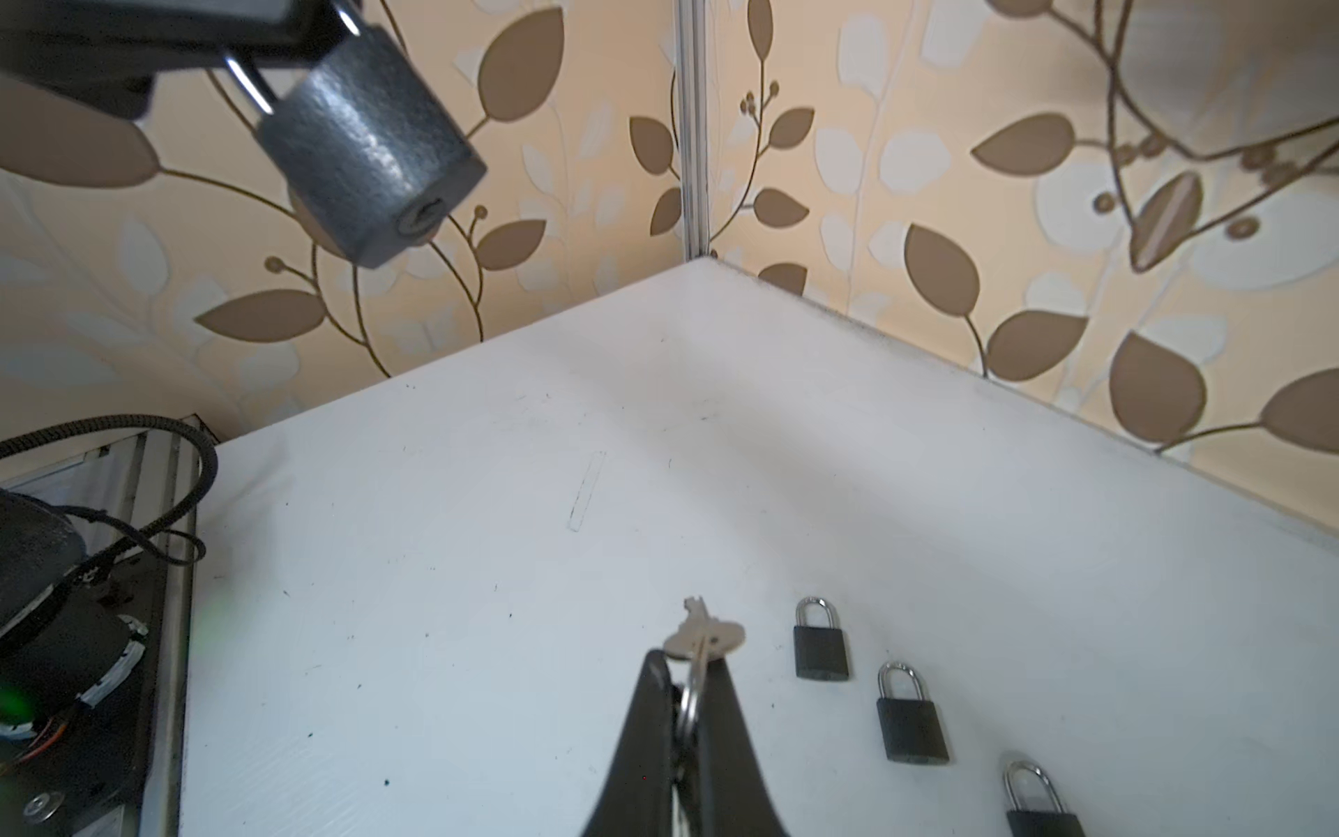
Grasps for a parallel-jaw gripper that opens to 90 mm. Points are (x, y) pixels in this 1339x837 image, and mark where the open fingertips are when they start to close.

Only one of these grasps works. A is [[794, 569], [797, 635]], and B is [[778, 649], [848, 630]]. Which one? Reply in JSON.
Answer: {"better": "B", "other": "finger_hits_object"}

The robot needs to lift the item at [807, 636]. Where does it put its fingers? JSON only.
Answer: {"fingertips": [[777, 651], [861, 656]]}

